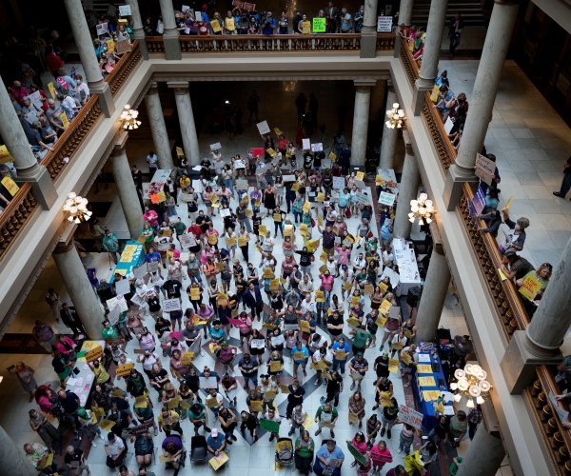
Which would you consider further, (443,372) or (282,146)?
(282,146)

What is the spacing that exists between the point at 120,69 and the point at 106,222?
17.2ft

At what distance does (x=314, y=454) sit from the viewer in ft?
36.0

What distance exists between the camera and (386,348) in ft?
43.6

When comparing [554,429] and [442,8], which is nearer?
[554,429]

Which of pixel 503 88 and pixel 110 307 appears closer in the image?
pixel 110 307

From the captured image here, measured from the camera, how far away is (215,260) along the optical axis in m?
14.8

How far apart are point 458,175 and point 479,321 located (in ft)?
10.1

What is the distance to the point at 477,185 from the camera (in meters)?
10.2

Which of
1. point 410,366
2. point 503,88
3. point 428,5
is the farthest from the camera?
point 428,5

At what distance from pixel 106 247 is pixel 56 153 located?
434 centimetres

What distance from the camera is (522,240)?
7.91 m

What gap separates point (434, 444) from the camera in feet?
33.8

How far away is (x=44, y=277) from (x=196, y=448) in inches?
322

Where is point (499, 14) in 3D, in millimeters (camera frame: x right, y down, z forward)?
(3532, -3690, 8477)

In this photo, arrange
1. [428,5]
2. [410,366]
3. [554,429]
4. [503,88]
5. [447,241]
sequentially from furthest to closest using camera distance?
[428,5] > [503,88] > [410,366] > [447,241] > [554,429]

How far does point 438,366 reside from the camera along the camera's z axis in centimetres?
1202

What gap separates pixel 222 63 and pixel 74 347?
10282mm

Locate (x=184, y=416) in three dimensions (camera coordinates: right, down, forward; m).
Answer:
(-2.34, 4.12, 11.83)

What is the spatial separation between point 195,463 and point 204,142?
1409 centimetres

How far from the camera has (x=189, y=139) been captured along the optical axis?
19.3 meters

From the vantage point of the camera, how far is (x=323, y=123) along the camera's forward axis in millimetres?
22484

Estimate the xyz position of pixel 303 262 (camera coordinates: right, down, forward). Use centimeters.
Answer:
(51, 70, 1477)
